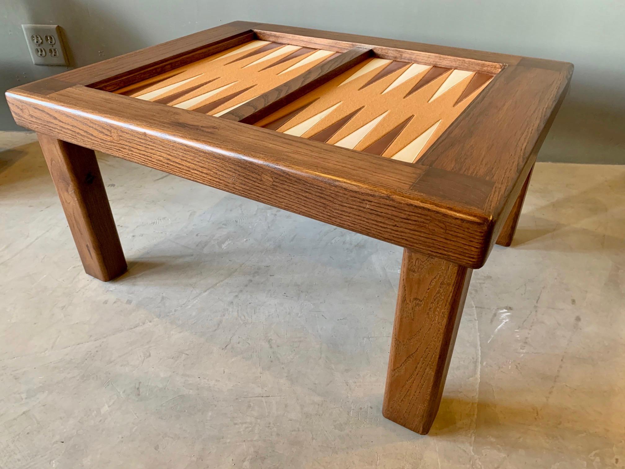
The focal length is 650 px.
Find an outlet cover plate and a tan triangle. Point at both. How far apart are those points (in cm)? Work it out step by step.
Outlet cover plate: pixel (46, 44), depth ≈ 199.7 cm
Tan triangle: pixel (164, 89), depth ≈ 124.9 cm
Difference in the image plane ≈ 61.7 cm
Depth difference = 199.7 − 124.9 = 74.8 cm
Straight-line distance = √(difference in the image plane² + depth difference²) = √(61.7² + 74.8²) = 97.0 cm
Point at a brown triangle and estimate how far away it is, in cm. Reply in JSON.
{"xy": [181, 93], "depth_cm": 123.1}
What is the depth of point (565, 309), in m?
1.363
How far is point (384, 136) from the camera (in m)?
1.072
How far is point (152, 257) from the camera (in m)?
1.525
